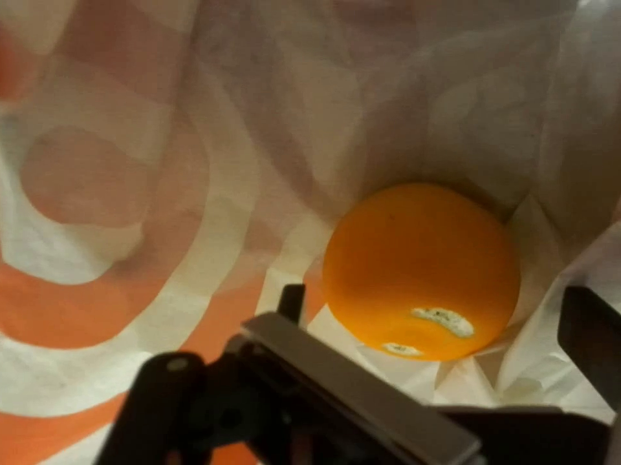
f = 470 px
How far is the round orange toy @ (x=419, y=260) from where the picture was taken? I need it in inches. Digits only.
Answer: 5.5
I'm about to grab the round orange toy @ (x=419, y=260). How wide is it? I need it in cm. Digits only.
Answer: 6.2
